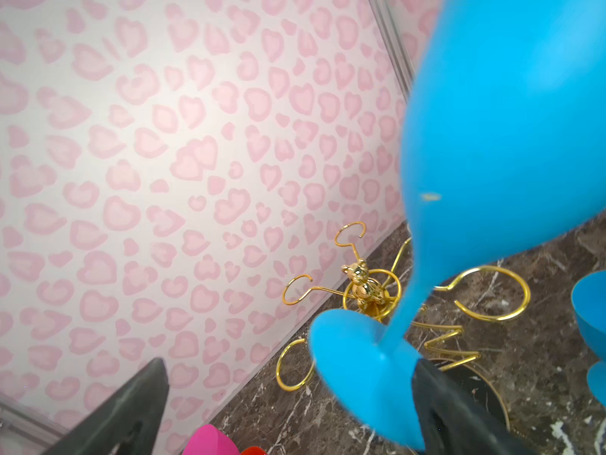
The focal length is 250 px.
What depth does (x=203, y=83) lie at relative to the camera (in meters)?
0.55

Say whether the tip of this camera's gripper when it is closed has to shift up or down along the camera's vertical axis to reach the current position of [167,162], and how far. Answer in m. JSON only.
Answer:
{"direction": "up", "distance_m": 0.185}

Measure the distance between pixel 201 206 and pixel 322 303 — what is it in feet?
1.39

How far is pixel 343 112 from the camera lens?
0.71 meters

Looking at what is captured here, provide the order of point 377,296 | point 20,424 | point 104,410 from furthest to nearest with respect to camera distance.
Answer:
point 20,424, point 377,296, point 104,410

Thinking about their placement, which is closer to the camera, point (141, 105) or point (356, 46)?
point (141, 105)

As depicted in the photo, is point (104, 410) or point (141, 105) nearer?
point (104, 410)

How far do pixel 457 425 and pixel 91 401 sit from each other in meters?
0.78

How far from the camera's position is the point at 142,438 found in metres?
0.08

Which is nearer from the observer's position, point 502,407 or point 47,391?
point 502,407

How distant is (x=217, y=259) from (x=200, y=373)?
29.2 centimetres

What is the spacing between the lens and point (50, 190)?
1.519 ft

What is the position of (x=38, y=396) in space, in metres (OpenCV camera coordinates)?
(-0.559, 0.333, 0.503)

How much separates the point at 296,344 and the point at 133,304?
0.41 meters

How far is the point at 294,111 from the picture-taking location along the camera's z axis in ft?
2.13

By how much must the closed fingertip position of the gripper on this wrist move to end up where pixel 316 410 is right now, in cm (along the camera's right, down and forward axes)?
(3.3, 30.5, 43.7)

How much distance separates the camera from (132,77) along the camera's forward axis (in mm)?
492

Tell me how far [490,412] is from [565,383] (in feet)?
0.36

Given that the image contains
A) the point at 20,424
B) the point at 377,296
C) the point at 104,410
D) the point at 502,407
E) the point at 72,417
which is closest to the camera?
the point at 104,410

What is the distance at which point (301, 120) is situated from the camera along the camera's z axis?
0.66 meters

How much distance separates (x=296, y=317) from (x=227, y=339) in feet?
0.67

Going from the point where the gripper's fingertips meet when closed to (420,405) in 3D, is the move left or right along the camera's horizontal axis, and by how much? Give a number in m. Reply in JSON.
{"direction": "right", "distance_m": 0.047}

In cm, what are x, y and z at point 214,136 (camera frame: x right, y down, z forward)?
(-20.8, -19.8, 57.8)

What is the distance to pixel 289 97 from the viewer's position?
0.64 m

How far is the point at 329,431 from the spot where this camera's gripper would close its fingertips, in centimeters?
51.0

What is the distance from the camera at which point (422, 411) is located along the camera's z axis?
0.09 metres

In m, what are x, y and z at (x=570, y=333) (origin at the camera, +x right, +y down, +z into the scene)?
(0.411, 0.152, 0.418)
